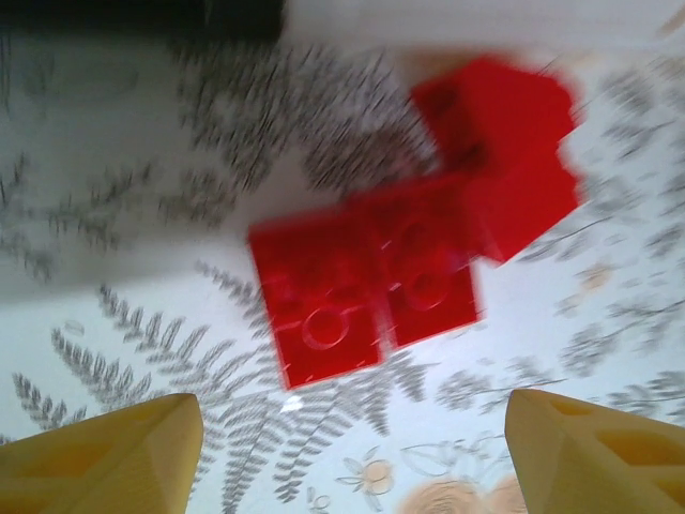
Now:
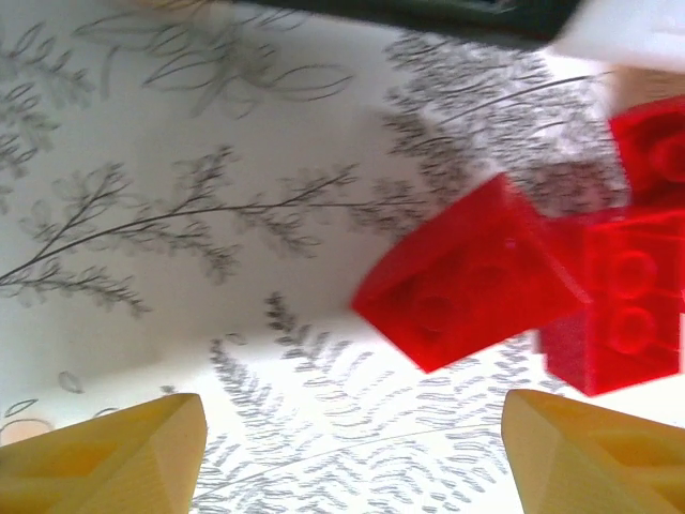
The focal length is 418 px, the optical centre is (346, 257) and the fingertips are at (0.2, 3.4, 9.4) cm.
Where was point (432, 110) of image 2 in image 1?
[225, 103]
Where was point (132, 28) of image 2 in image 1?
out of view
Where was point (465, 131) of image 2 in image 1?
[261, 118]
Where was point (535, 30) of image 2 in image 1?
[255, 32]
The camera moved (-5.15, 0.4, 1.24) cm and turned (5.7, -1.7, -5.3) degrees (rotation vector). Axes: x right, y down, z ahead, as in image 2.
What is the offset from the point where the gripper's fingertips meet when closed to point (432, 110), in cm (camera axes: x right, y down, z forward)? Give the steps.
Match in image 1: (225, 103)
Lens distortion: small
Corrected for the turn = (225, 103) rotated by (-5.7, 1.7, 5.3) degrees = (254, 140)
Shift in x = 254 - 432 = -178 px
Pixels from centre = 254 - 346 = -92 px
Depth = (focal length * move right - pixels from centre * move ahead) / shift = (418 * (-5.15) - (-92) * 1.24) / (-178) = (-2152.7 - (-114.08)) / (-178) = -2038.62 / (-178) = 11.5 cm
Right of the camera = (x - centre x) * depth / focal length = (432 - 346) * 11.5 / 418 = 2.4 cm
Down from the camera = (y - centre y) * depth / focal length = (110 - 257) * 11.5 / 418 = -4.0 cm
From the fingertips = (right, down, depth) - fingertips = (2.4, -4.0, 11.5) - (0.2, 3.4, 9.4) = (2.2, -7.4, 2.1) cm
If I closed now, would that point be between the fingertips? no
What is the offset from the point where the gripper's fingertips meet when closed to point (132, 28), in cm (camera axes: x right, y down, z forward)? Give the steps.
Match in image 1: out of view, so can't triangulate
Estimated depth: about 9.6 cm
Right of the camera = (x - centre x) * depth / focal length = (132 - 346) * 9.6 / 418 = -4.9 cm
Down from the camera = (y - centre y) * depth / focal length = (28 - 257) * 9.6 / 418 = -5.3 cm
From the fingertips = (right, down, depth) - fingertips = (-4.9, -5.3, 9.6) - (0.2, 3.4, 9.4) = (-5.1, -8.7, 0.2) cm
If I closed now, would that point be between the fingertips? no
